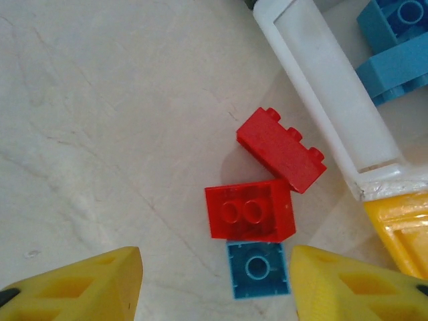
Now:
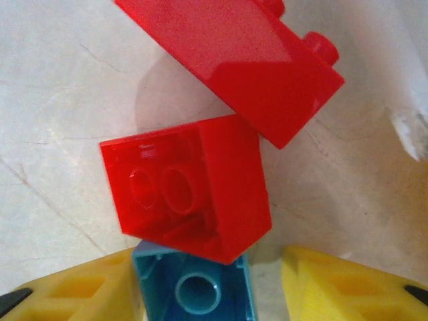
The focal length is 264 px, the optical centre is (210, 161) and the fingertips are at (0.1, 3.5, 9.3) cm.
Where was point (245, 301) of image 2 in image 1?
[282, 271]
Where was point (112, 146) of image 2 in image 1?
[213, 190]
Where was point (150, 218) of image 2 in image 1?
[230, 229]
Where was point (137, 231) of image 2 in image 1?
[223, 235]
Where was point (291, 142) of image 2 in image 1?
[305, 191]
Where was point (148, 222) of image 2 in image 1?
[228, 230]
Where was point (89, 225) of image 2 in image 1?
[187, 235]
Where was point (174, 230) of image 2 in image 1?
[248, 232]
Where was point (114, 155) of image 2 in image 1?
[213, 195]
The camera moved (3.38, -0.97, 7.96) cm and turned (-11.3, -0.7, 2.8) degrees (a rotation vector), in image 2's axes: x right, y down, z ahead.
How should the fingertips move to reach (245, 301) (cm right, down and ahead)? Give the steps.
In image 1: (282, 271)
Lens distortion: small
Without the rotation = (282, 271) rotated by (11.3, 0.7, -2.8) degrees = (285, 211)
Parallax in y = 211 - 301 = -90 px
Pixels from centre = 211 - 161 = 50 px
Depth = (focal length · move down - pixels from centre · move ahead) / parallax = (264 · (-0.97) - 50 · 7.96) / (-90) = (-256.08 - 398) / (-90) = -654.08 / (-90) = 7.3 cm
Right of the camera = (x - centre x) · depth / focal length = (245 - 210) · 7.3 / 264 = 1.0 cm
Down from the camera = (y - centre y) · depth / focal length = (301 - 161) · 7.3 / 264 = 3.9 cm
From the fingertips = (right, down, depth) - fingertips = (1.0, 3.9, 7.3) - (0.1, 3.5, 9.3) = (0.9, 0.4, -2.0) cm
Between the fingers? yes
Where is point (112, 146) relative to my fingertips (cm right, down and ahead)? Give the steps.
In image 1: (213, 190)
Lens distortion: small
Without the rotation = (213, 190) rotated by (11.3, 0.7, -2.8) degrees = (216, 138)
Parallax in x = 216 - 112 = 104 px
Pixels from centre = 216 - 210 = 6 px
Depth = (focal length · move right - pixels from centre · move ahead) / parallax = (264 · 3.38 - 6 · 7.96) / 104 = (892.32 - 47.76) / 104 = 844.56 / 104 = 8.1 cm
Right of the camera = (x - centre x) · depth / focal length = (112 - 210) · 8.1 / 264 = -3.0 cm
Down from the camera = (y - centre y) · depth / focal length = (146 - 161) · 8.1 / 264 = -0.5 cm
From the fingertips = (right, down, depth) - fingertips = (-3.0, -0.5, 8.1) - (0.1, 3.5, 9.3) = (-3.1, -4.0, -1.2) cm
Between the fingers? no
